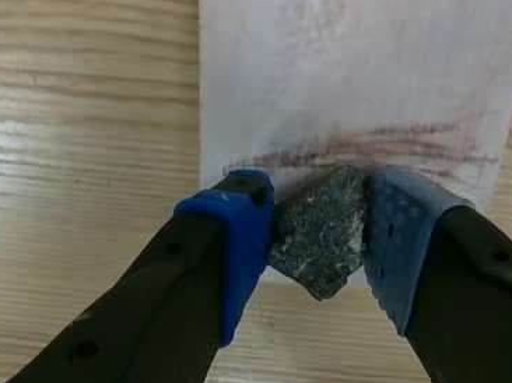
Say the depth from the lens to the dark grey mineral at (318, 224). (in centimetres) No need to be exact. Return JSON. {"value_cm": 13}
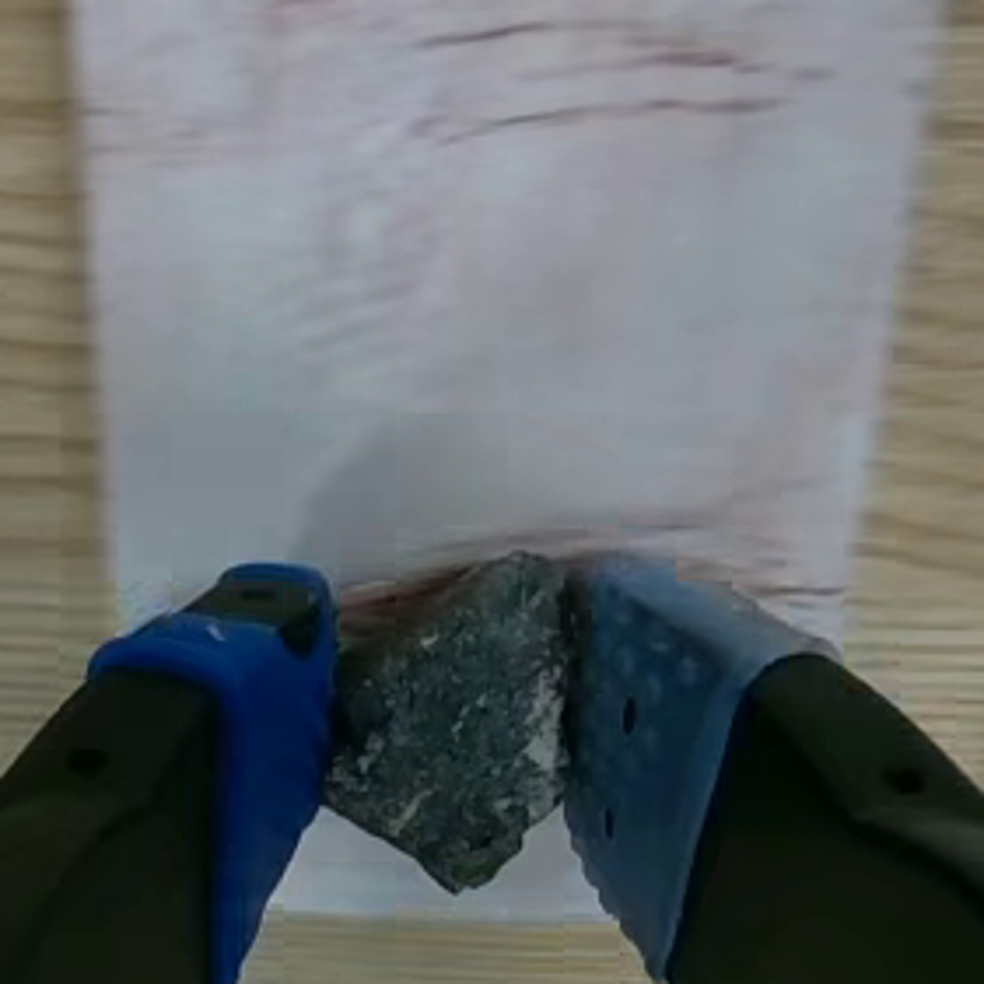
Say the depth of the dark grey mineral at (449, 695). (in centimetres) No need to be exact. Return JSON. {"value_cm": 13}
